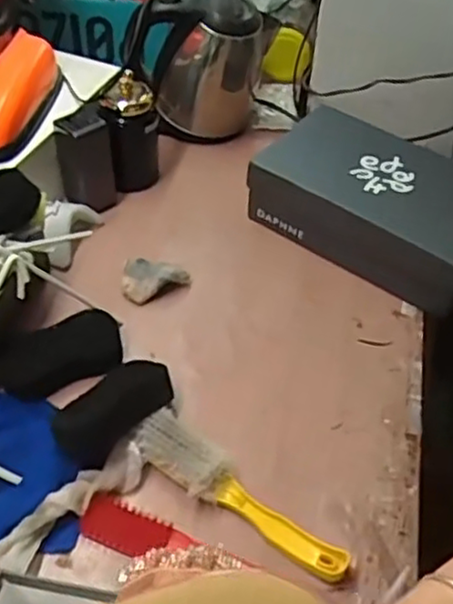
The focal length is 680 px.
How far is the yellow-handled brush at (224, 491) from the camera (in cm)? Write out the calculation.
Opposite edges: (144, 420), (339, 583)
Real size across the line of sight ≈ 23.1 cm
Size in pixels = √((339 - 144)² + (583 - 420)²) = 254 px
Depth = focal length · real size / size in pixels = 680 · 23.1 / 254 = 61.8 cm
